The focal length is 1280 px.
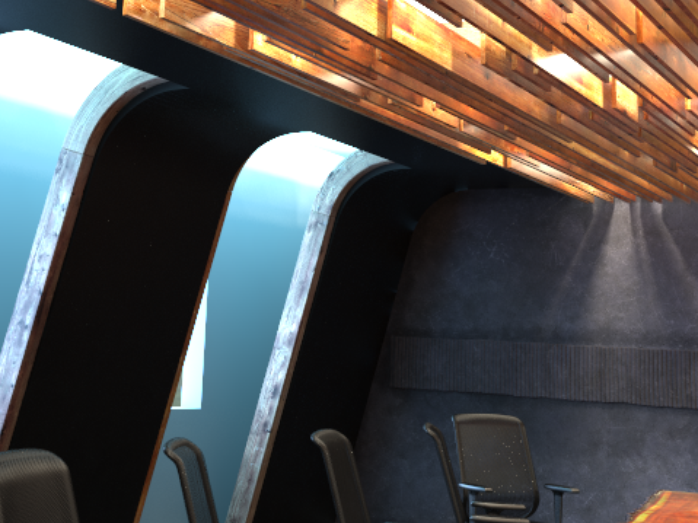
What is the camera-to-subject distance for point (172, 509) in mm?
10667

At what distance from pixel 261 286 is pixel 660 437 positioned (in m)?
3.60

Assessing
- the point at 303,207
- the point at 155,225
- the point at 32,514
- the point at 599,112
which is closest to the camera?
the point at 32,514

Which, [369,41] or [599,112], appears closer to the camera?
[369,41]

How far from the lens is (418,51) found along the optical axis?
18.9 ft

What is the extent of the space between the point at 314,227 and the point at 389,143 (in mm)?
1645

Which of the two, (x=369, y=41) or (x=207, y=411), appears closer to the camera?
(x=369, y=41)

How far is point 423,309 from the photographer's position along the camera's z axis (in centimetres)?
1192

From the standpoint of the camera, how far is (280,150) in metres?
12.2

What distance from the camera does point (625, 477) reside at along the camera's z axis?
11.1 metres

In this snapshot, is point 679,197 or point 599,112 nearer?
point 599,112

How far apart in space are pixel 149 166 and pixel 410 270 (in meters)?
4.32

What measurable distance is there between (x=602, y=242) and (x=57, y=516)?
777 centimetres

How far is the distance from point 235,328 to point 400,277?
5.30ft

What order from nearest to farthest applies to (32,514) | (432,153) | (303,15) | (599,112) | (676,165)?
(32,514) < (303,15) < (599,112) < (676,165) < (432,153)

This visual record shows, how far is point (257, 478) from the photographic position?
1064 centimetres

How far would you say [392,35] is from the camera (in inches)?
217

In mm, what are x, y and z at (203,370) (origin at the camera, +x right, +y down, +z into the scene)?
(-1236, 908, 11050)

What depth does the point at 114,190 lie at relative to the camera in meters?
7.89

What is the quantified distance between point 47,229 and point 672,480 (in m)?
5.74

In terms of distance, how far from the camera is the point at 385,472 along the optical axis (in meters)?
12.0

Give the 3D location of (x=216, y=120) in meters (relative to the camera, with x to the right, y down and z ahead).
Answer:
(-0.85, -0.90, 8.23)

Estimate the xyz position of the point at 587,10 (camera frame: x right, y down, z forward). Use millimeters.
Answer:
(930, -970, 4982)
